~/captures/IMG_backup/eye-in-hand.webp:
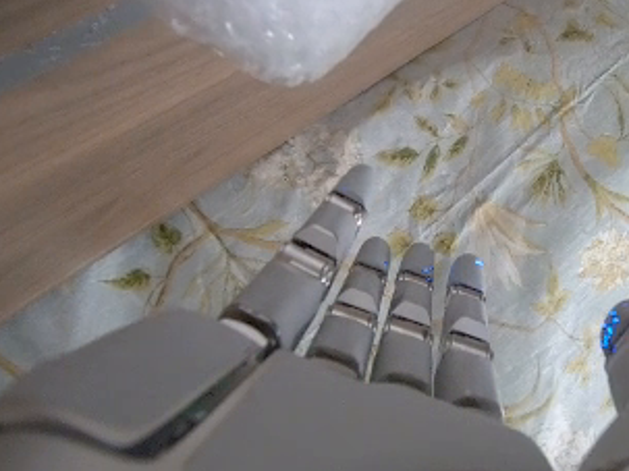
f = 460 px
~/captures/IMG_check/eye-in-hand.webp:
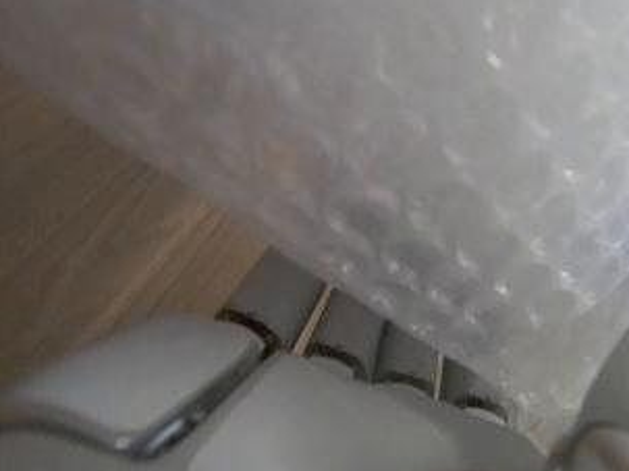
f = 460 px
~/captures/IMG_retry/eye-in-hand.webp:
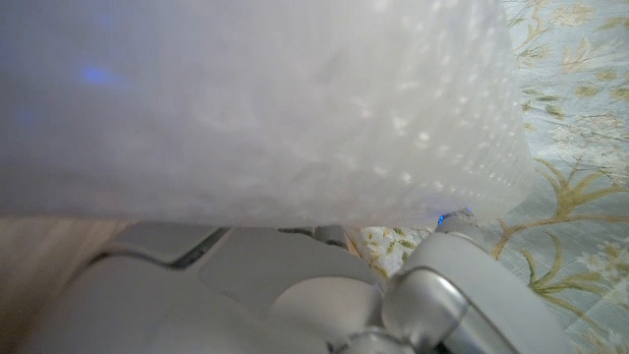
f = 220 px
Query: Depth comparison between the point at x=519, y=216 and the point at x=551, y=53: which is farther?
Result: point at x=551, y=53
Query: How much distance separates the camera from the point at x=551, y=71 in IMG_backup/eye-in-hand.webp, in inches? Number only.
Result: 21.9
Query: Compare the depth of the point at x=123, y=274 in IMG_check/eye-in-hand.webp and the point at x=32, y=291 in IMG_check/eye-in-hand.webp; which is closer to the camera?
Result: point at x=32, y=291 in IMG_check/eye-in-hand.webp
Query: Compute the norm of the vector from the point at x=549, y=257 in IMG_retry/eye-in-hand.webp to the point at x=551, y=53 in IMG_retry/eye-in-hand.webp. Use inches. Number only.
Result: 18.4
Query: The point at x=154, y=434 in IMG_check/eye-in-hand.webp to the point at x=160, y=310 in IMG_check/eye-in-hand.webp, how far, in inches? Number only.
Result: 9.7
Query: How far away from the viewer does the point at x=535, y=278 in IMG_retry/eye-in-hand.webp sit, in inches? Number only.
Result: 15.0
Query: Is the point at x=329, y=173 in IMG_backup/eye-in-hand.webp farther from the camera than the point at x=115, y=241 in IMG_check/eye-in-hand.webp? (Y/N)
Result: Y
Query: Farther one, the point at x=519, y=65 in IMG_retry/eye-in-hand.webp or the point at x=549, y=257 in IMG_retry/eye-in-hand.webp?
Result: point at x=519, y=65 in IMG_retry/eye-in-hand.webp
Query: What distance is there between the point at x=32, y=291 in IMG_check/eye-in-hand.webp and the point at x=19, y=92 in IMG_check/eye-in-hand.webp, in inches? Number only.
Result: 3.0
